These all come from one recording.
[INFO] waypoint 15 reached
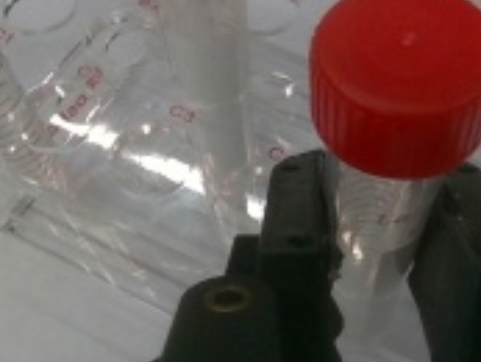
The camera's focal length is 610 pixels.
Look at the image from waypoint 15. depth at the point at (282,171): 10 cm
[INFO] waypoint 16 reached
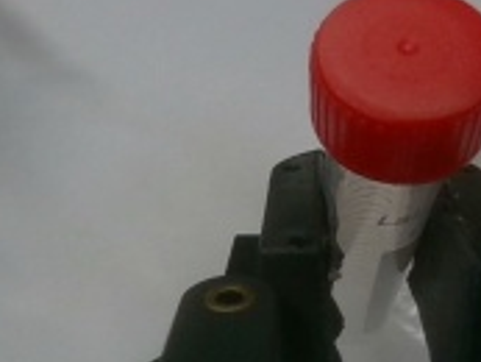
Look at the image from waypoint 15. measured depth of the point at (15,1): 15 cm
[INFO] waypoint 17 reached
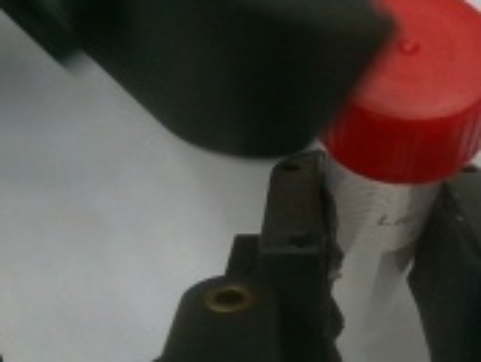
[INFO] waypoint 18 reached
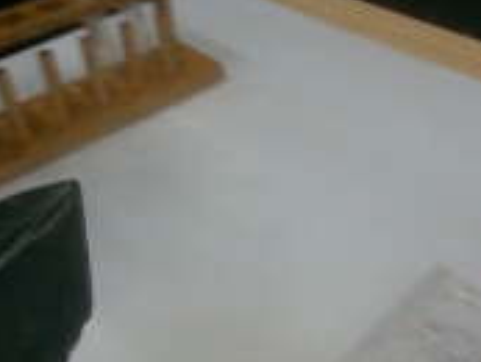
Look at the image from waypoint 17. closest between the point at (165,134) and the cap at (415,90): the cap at (415,90)
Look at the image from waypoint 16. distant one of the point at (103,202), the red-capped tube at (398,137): the point at (103,202)
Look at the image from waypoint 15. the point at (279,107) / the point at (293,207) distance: 4 cm
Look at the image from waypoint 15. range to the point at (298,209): 8 cm
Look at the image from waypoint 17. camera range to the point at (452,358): 8 cm
